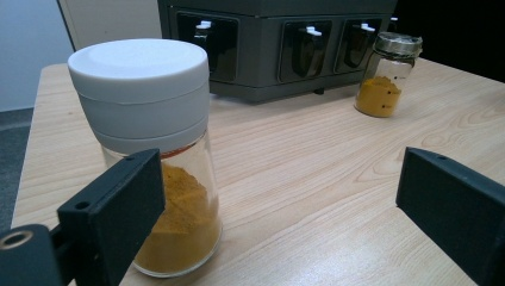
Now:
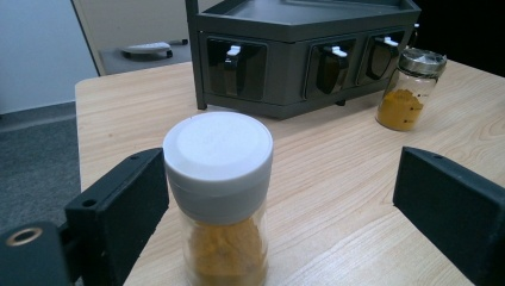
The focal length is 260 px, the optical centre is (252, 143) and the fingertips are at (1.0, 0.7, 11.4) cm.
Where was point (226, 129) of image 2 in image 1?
[156, 48]
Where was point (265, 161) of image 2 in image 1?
[196, 66]
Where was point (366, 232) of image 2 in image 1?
[336, 209]
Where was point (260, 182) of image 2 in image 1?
[192, 92]
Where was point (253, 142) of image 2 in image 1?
[182, 56]
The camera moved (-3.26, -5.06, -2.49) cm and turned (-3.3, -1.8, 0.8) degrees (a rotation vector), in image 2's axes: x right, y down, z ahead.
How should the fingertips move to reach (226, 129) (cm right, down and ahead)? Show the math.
Match in image 1: (156, 48)
Lens distortion: small
With the camera's turn undone = (156, 48) rotated by (3.3, 1.8, -0.8) degrees = (162, 33)
Disparity in y = 33 - 129 = -96 px
Pixels from centre = 33 - 143 = -110 px
Depth = (focal length * move down - pixels from centre * move ahead) / disparity = (260 * (-5.06) - (-110) * (-2.49)) / (-96) = (-1315.6 - 273.9) / (-96) = -1589.5 / (-96) = 16.6 cm
Right of the camera = (x - centre x) * depth / focal length = (226 - 252) * 16.6 / 260 = -1.7 cm
Down from the camera = (y - centre y) * depth / focal length = (129 - 143) * 16.6 / 260 = -0.9 cm
From the fingertips = (right, down, depth) - fingertips = (-1.7, -0.9, 16.6) - (1.0, 0.7, 11.4) = (-2.7, -1.6, 5.2) cm
If I closed now, would that point be between the fingertips? no
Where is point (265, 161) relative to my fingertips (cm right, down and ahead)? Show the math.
Match in image 1: (196, 66)
Lens distortion: small
With the camera's turn undone = (196, 66) rotated by (3.3, 1.8, -0.8) degrees = (202, 51)
Disparity in y = 51 - 161 = -110 px
Pixels from centre = 51 - 143 = -92 px
Depth = (focal length * move down - pixels from centre * move ahead) / disparity = (260 * (-5.06) - (-92) * (-2.49)) / (-110) = (-1315.6 - 229.08) / (-110) = -1544.68 / (-110) = 14.0 cm
Right of the camera = (x - centre x) * depth / focal length = (265 - 252) * 14.0 / 260 = 0.7 cm
Down from the camera = (y - centre y) * depth / focal length = (161 - 143) * 14.0 / 260 = 1.0 cm
From the fingertips = (right, down, depth) - fingertips = (0.7, 1.0, 14.0) - (1.0, 0.7, 11.4) = (-0.3, 0.3, 2.6) cm
If I closed now, would that point be between the fingertips? no
